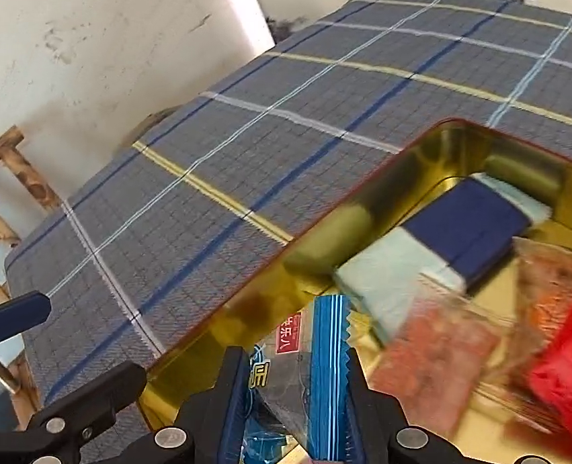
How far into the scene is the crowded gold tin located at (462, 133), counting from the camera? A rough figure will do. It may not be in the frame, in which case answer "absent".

9 in.

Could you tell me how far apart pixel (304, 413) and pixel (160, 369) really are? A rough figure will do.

I get 4 in.

